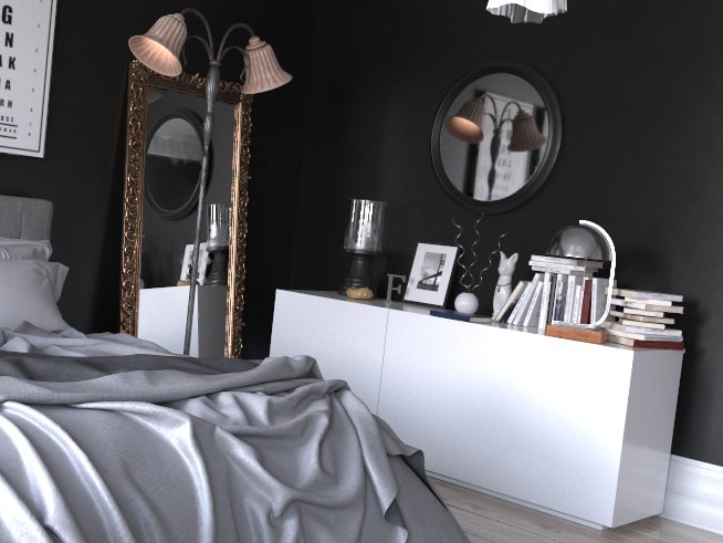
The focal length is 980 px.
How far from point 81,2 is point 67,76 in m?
0.43

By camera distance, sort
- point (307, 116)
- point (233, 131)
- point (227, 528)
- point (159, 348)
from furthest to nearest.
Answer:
point (307, 116)
point (233, 131)
point (159, 348)
point (227, 528)

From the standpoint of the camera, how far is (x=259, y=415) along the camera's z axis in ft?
11.0

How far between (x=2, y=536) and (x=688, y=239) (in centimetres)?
388

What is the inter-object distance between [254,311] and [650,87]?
298cm

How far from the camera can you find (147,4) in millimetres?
5876

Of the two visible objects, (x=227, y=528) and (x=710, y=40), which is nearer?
(x=227, y=528)

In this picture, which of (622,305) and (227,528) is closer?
(227,528)

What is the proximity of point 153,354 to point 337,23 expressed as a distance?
11.8ft

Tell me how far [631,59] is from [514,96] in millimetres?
714

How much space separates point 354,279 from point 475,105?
51.8 inches

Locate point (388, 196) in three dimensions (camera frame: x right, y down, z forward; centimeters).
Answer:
(17, -49, 649)

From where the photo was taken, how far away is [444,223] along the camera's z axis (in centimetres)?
619

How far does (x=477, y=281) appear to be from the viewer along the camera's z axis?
19.7 feet

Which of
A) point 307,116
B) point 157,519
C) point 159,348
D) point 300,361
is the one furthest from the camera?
point 307,116

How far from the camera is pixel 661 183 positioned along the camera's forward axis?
5296 millimetres

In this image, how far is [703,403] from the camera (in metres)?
5.11

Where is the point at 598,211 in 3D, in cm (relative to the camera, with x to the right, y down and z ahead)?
(130, -33, 552)

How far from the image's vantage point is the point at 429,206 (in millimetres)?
6273

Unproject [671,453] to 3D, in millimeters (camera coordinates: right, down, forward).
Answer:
(1598, 945, 5201)

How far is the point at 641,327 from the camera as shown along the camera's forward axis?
16.2 feet

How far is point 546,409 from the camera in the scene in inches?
194
